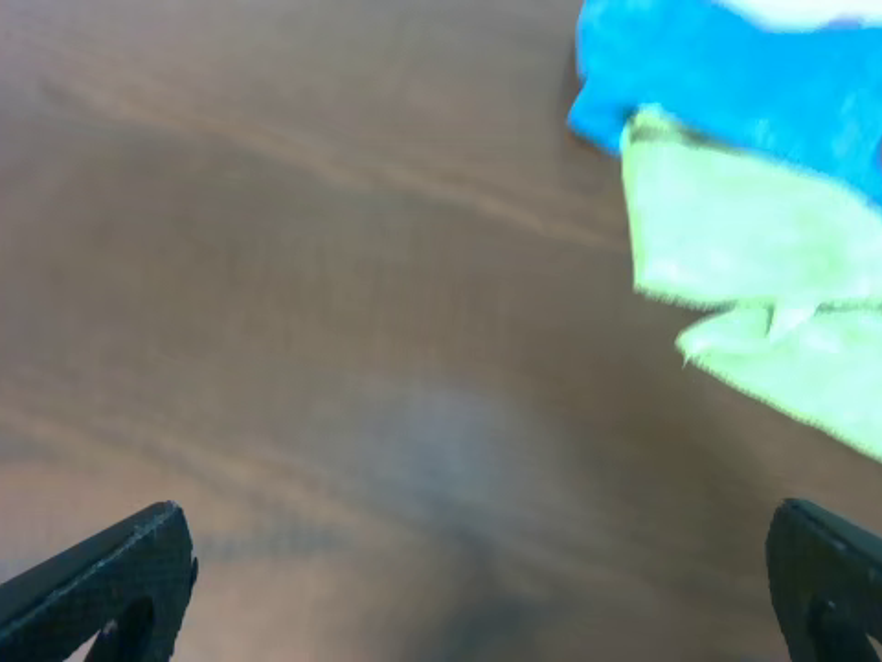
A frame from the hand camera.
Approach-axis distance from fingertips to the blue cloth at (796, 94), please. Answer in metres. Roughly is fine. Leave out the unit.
0.30
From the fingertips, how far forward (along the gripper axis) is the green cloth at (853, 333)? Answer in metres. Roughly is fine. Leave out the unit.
0.20
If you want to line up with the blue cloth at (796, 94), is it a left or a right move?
right
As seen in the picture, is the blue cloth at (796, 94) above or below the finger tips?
above
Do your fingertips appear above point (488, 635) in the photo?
yes
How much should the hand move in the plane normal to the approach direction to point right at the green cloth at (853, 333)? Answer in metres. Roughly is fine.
right by 0.19, down by 0.06
